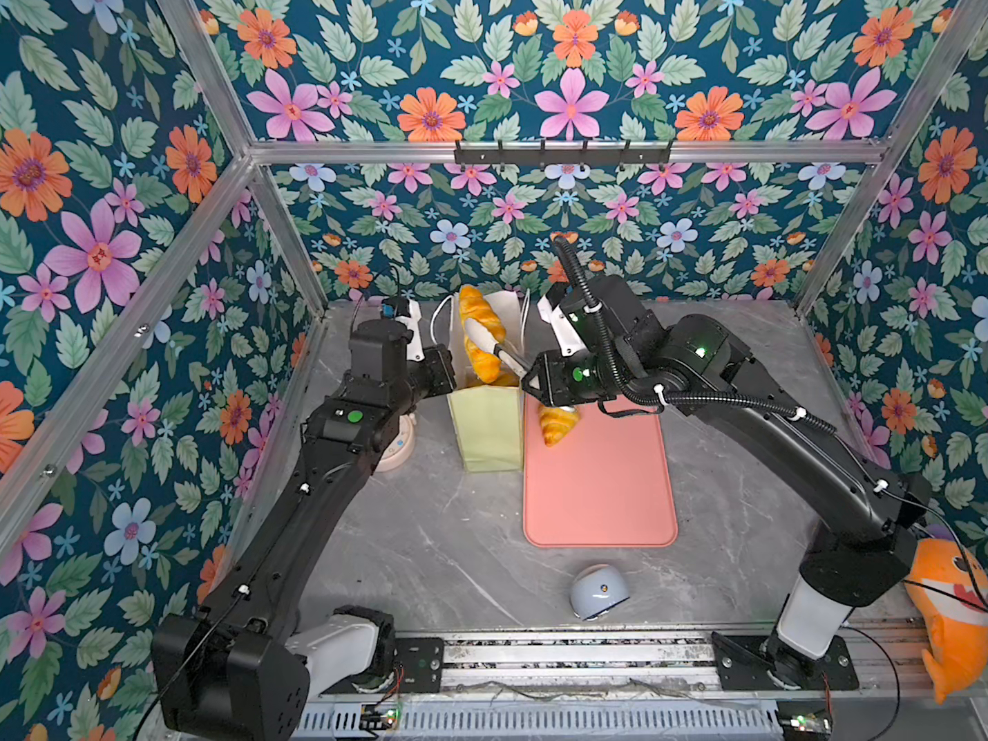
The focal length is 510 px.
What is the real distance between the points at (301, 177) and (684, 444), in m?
0.926
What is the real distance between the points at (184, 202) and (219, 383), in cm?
31.4
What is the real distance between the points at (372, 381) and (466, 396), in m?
0.206
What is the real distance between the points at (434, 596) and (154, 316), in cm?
59.2
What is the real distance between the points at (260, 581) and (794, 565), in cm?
81.0
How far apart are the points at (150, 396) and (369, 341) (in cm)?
44.1
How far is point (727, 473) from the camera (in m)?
0.959
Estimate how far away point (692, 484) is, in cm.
94.5
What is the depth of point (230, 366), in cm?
94.9
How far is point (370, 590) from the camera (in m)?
0.835
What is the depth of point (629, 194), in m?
1.047
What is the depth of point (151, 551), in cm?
75.7
